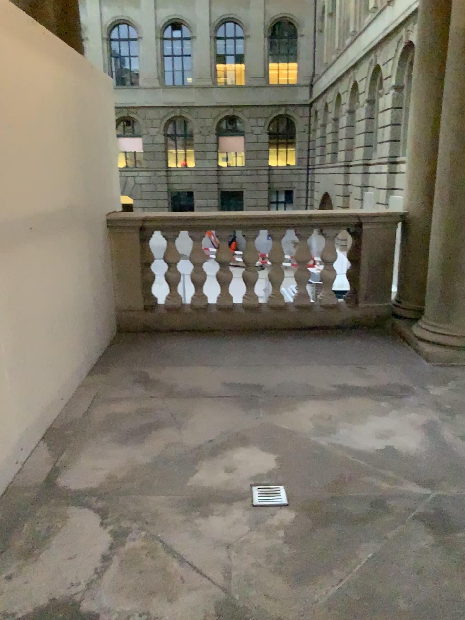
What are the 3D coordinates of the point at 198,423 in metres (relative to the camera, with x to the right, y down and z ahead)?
(-0.18, 0.65, 2.77)

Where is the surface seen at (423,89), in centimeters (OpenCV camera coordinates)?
(148, -164, 396)

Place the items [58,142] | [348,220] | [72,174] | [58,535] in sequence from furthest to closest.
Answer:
[348,220] > [72,174] > [58,142] > [58,535]

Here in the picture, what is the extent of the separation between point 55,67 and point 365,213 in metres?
2.52

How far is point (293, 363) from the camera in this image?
3607 mm

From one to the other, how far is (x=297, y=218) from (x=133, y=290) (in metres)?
1.52

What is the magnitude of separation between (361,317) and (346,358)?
2.65 ft

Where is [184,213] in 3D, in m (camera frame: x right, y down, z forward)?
(-0.39, -0.74, 4.22)

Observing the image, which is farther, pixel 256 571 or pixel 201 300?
pixel 201 300

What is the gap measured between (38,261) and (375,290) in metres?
2.78

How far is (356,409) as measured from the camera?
2926 mm

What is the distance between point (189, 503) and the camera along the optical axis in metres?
2.09

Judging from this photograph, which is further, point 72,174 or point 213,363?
point 213,363

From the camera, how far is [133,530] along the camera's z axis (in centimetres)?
193

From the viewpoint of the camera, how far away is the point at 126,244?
14.0 ft

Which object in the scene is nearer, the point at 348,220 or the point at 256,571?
the point at 256,571

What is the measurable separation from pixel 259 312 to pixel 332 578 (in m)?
2.83

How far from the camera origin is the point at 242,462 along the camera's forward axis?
239 cm

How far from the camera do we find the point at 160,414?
2.87 m

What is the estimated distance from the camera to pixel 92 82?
12.5 ft

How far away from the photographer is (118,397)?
308cm

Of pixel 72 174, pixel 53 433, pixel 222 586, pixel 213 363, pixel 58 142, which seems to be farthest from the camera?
pixel 213 363

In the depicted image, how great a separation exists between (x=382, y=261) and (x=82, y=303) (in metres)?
2.44
